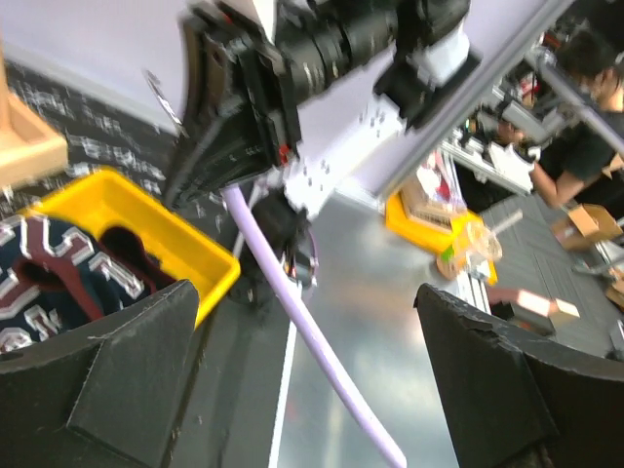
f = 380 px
A straight line from the surface at column 176, row 85 to the surface at column 20, row 227 would be 46.6 cm long.
The 3D distance between the surface at column 481, row 240 and the surface at column 477, row 409 comes to 75.8 cm.
Of the surface at column 481, row 240 and the surface at column 477, row 409, the camera is farther from the surface at column 481, row 240.
Relative to the camera, the surface at column 20, row 227 sits at a depth of 41.0 cm.
